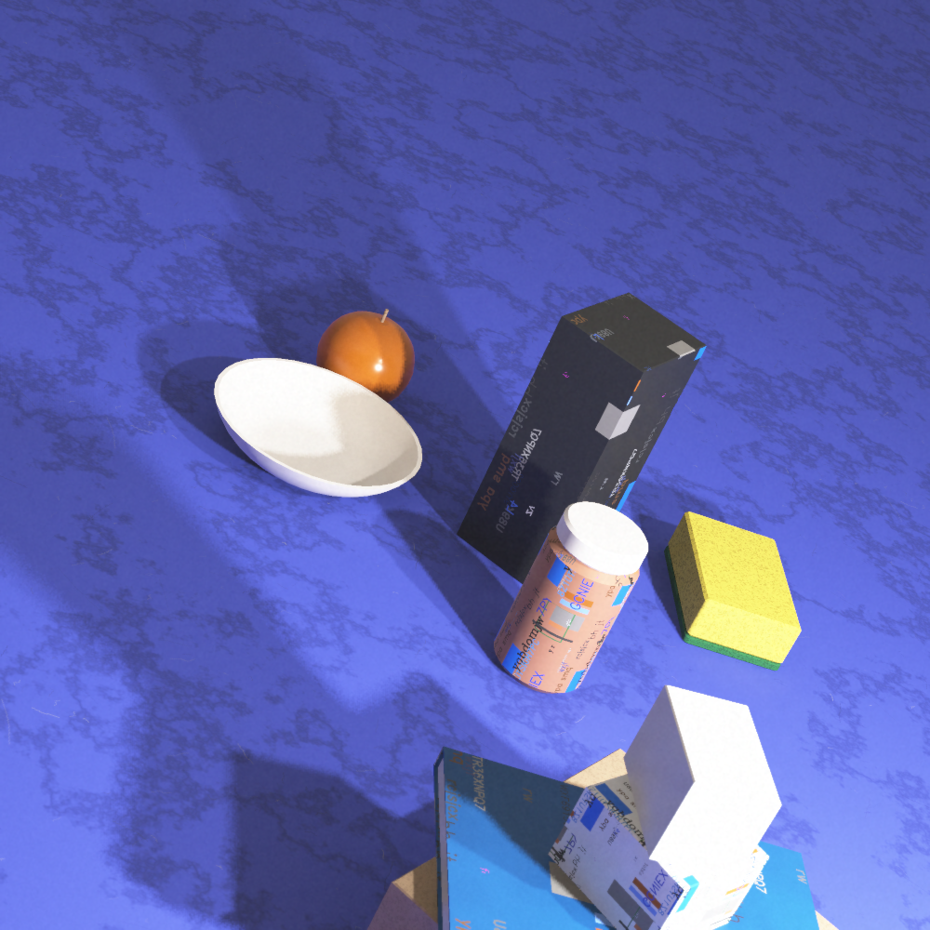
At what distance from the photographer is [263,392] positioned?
4.731 ft

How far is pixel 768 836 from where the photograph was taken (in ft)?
4.163

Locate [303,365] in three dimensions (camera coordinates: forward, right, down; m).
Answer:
(1.460, -0.112, -0.069)

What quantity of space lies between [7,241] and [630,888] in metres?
0.748

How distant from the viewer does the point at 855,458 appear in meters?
1.766

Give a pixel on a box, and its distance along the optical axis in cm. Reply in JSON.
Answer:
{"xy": [700, 782], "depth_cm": 94.9}

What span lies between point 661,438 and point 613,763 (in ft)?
1.836

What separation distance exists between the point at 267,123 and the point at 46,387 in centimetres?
56.7

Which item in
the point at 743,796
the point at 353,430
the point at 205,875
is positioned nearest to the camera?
the point at 743,796

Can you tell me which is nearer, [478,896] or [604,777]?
[478,896]

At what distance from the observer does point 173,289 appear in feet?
5.062

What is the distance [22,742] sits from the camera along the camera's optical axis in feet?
3.542

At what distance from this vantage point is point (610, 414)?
1328 mm

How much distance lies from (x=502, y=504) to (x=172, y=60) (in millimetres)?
703

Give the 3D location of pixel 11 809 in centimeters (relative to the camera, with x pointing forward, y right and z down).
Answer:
(103.7, -22.3, 16.9)

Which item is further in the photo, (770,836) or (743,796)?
(770,836)

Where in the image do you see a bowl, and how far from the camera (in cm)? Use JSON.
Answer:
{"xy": [316, 428], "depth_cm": 145.0}

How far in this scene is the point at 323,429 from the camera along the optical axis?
57.18 inches

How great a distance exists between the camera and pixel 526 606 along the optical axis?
4.197 ft
